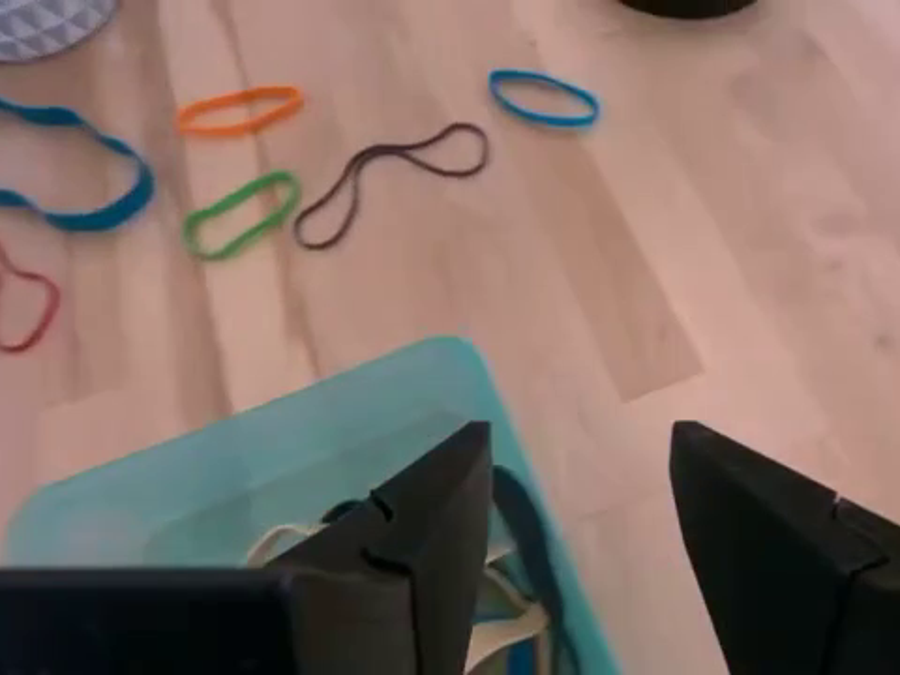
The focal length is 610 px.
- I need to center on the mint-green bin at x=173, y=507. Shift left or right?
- Left!
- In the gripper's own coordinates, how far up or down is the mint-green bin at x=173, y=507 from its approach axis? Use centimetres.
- It's 11.6 cm down.
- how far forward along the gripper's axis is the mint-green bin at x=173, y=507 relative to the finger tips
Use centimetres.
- About 14.0 cm, forward only.
